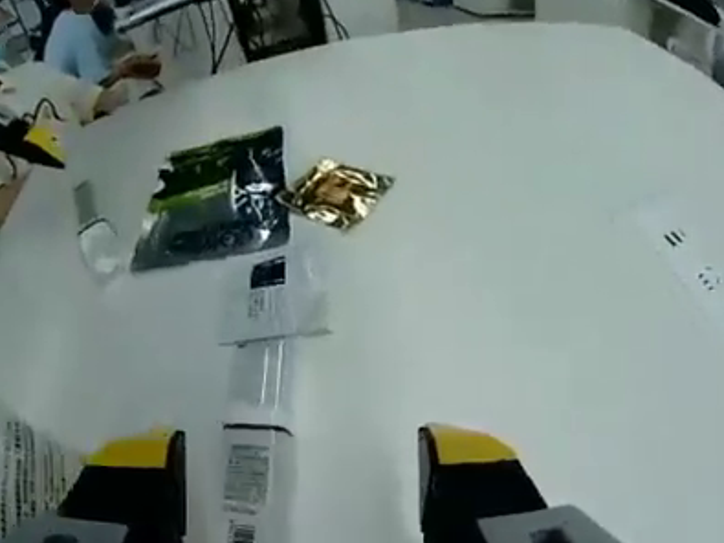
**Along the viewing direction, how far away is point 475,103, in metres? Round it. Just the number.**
0.35

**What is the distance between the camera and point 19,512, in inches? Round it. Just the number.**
5

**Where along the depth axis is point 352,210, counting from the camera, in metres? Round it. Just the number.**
0.26

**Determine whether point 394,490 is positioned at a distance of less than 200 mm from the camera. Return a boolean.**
True

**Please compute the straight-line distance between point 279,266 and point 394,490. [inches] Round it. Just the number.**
6

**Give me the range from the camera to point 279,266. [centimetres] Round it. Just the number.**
23

